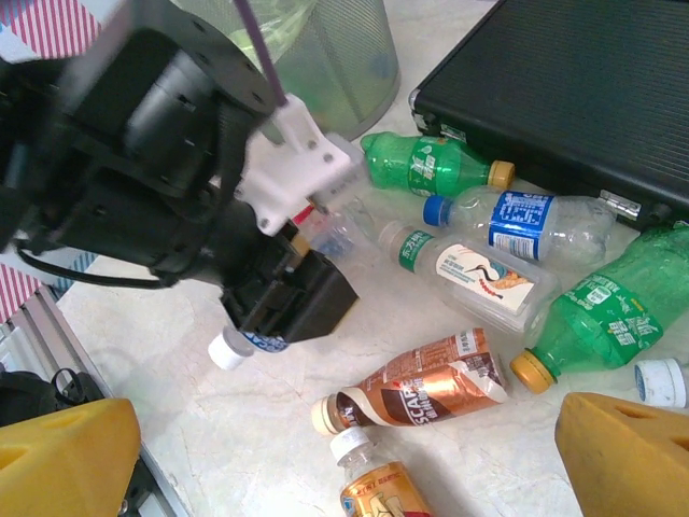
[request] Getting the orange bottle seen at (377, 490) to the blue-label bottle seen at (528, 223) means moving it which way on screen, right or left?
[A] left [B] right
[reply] B
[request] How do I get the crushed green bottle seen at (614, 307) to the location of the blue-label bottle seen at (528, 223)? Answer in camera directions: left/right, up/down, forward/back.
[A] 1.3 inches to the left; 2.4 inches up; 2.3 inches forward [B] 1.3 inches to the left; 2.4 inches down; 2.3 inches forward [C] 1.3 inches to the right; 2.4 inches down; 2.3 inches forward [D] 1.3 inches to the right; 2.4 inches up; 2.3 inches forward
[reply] A
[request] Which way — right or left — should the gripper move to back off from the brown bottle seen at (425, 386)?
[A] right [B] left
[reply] B
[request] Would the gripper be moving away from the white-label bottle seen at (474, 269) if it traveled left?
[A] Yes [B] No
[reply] A
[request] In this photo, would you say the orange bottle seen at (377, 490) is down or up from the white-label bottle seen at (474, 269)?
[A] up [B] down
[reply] B
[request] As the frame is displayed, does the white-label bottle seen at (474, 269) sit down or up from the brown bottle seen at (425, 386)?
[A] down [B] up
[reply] B
